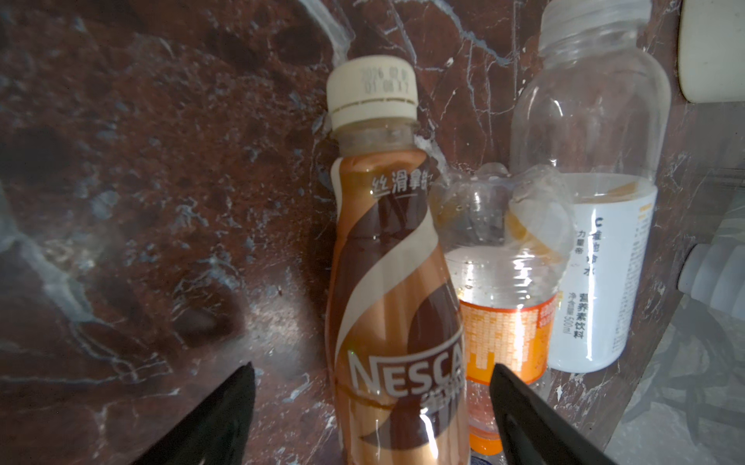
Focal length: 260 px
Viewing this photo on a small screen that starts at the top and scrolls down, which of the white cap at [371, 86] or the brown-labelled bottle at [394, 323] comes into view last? The brown-labelled bottle.
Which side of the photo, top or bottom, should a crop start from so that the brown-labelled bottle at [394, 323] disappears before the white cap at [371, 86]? Bottom.
